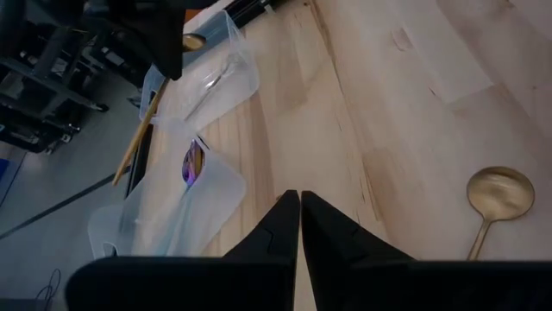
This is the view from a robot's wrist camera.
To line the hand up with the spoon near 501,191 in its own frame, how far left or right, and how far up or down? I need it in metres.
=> Move 0.155 m to the right and 0.038 m down.
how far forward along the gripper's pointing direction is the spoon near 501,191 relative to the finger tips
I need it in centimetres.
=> Estimated 8.8 cm.
